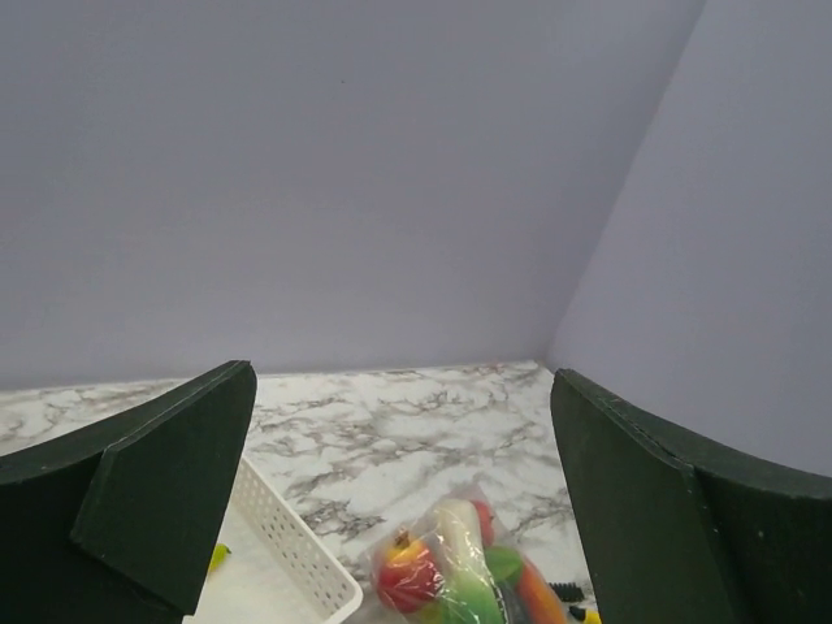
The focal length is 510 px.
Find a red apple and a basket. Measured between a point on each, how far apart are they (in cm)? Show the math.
Red apple: pixel (408, 581), depth ≈ 51.7 cm
Basket: pixel (278, 577), depth ≈ 57.6 cm
Gap across the image ≈ 15.2 cm
Depth gap = 57.6 − 51.7 = 5.9 cm
Straight-line distance = √(gap across the image² + depth gap²) = √(15.2² + 5.9²) = 16.3 cm
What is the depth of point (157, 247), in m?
0.70
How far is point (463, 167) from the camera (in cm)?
85.5
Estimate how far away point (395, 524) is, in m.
0.69
